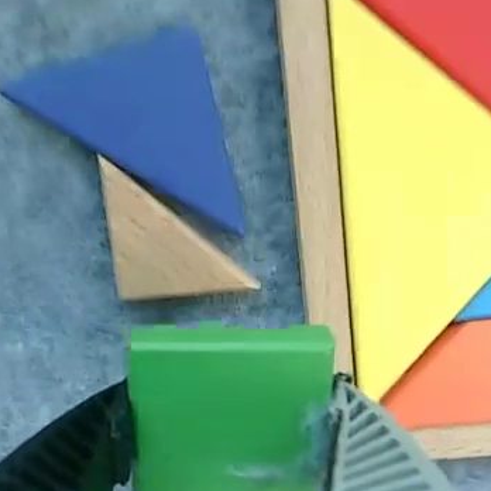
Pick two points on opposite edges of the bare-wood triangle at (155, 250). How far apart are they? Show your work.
Physical span: about 2.4 cm
Opposite edges: (119, 295), (181, 218)
Span in pixels = sqrt((181 - 119)^2 + (295 - 218)^2) = 99 px
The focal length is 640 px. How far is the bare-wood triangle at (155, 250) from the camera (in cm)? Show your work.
Distance from the camera = focal length * physical span / span in pixels = 640 * 2.4 / 99 = 15.5 cm
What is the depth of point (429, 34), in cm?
13.4
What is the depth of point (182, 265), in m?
0.150
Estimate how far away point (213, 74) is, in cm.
14.7
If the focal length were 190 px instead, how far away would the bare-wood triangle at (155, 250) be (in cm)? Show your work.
Distance from the camera = focal length * physical span / span in pixels = 190 * 2.4 / 99 = 4.6 cm
